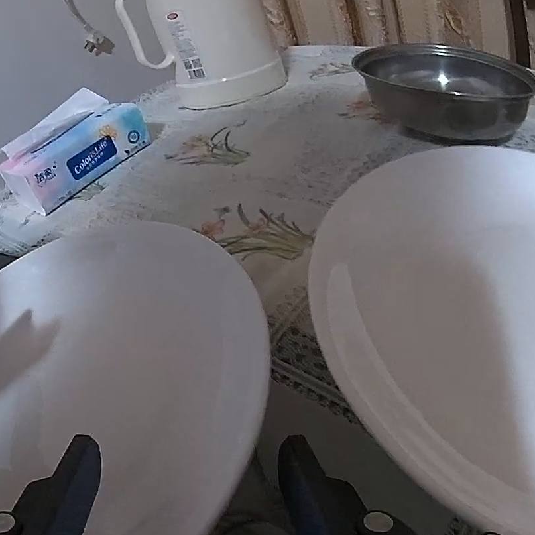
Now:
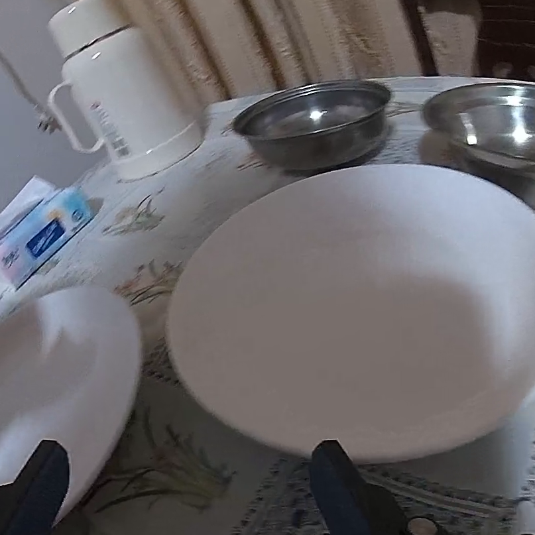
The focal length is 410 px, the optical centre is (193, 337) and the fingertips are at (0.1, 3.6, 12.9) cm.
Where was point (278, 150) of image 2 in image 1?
[408, 103]
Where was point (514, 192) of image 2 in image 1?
out of view
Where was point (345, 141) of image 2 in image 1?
[489, 116]
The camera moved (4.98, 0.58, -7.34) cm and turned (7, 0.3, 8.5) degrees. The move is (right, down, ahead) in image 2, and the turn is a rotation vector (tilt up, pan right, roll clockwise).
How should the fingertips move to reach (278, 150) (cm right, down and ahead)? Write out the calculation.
Match in image 1: (408, 103)
Lens distortion: too large to triangulate
Depth ≈ 28.7 cm
Right of the camera ≈ 6.6 cm
Down from the camera ≈ -14.4 cm
From the fingertips = (right, down, depth) − fingertips = (6.6, -14.4, 28.7) − (0.1, 3.6, 12.9) = (6.5, -18.0, 15.8) cm
Between the fingers? no
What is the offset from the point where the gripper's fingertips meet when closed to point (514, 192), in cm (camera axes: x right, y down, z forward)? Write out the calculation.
Match in image 1: out of view, so can't triangulate
Depth ≈ 17.6 cm
Right of the camera ≈ 19.1 cm
Down from the camera ≈ -8.6 cm
From the fingertips = (right, down, depth) − fingertips = (19.1, -8.6, 17.6) − (0.1, 3.6, 12.9) = (19.0, -12.2, 4.7) cm
Between the fingers? no
